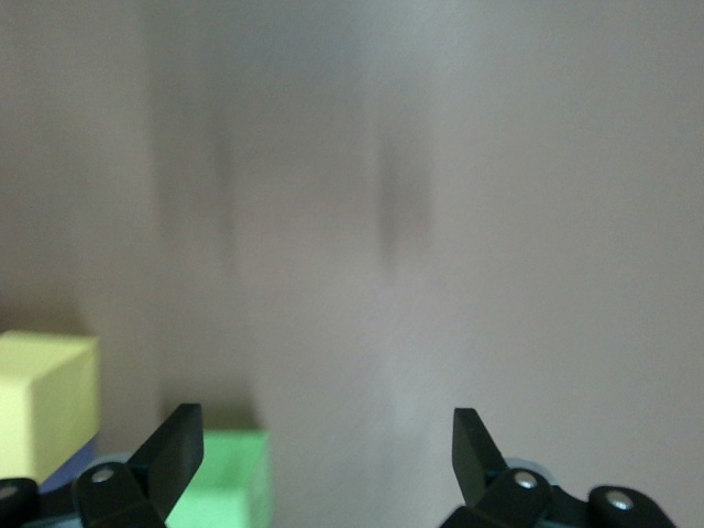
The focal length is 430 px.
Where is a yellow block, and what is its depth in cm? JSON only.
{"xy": [50, 398], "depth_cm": 23.1}
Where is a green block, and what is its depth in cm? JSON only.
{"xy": [228, 494], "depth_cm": 21.8}
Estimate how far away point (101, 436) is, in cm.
28.2
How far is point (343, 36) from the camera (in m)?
0.243
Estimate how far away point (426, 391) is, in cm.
27.5
